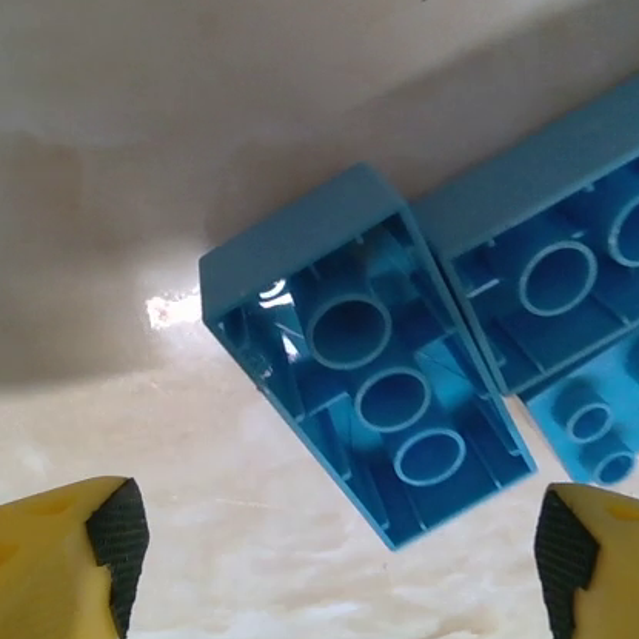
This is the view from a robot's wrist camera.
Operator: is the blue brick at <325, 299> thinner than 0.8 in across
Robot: No.
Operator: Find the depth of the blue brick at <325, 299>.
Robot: Approx. 8.7 cm.
